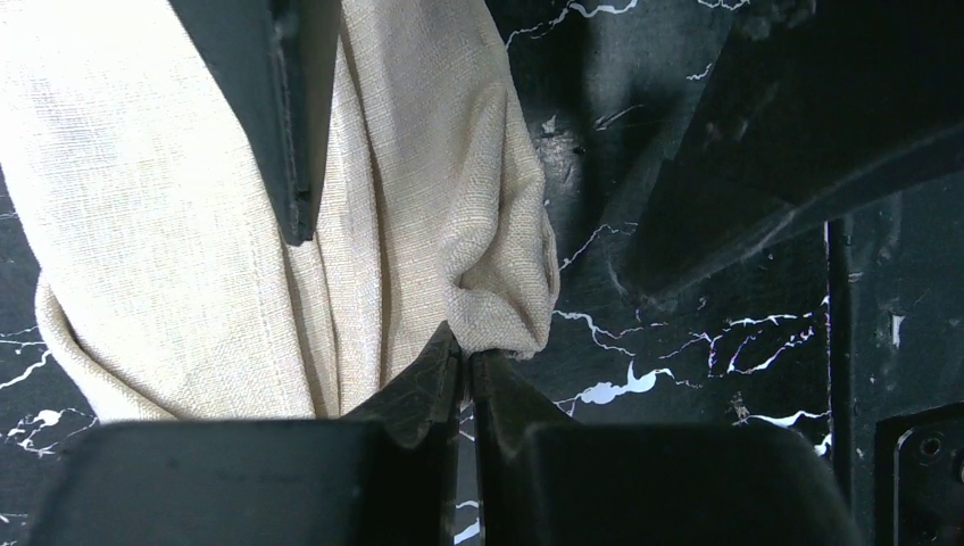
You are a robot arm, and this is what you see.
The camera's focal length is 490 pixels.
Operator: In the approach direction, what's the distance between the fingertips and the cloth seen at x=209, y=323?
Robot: 0.7 cm more.
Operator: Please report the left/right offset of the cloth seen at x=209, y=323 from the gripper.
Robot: 8.3 cm to the left to line up with the cloth seen at x=209, y=323.
